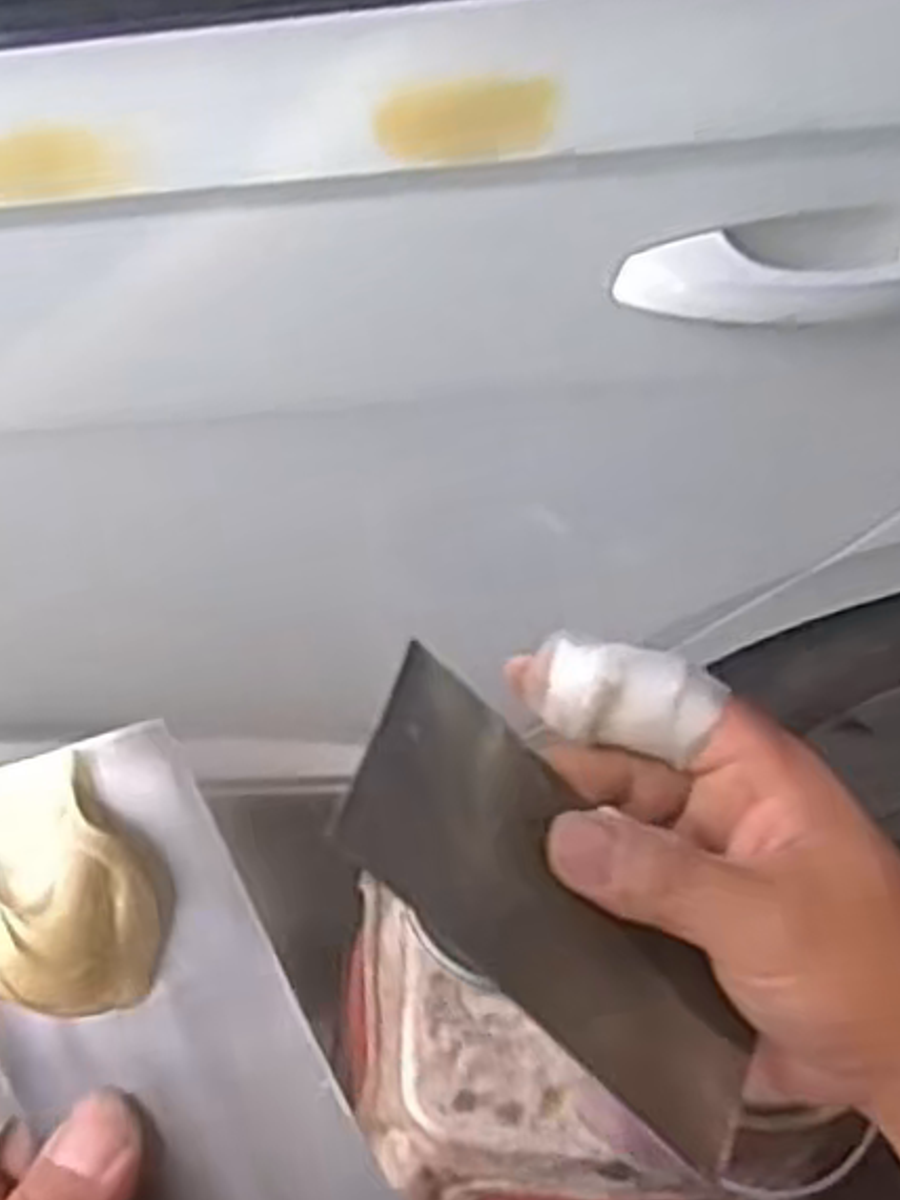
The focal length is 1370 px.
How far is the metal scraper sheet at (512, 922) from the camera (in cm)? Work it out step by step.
Opposite edges: (374, 733), (742, 1114)
Actual size ≈ 13.5 cm
Size in the image = √((742 − 374)² + (1114 − 733)²) = 530 px
Depth = focal length × actual size ÷ size in the image = 1370 × 13.5 ÷ 530 = 34.9 cm
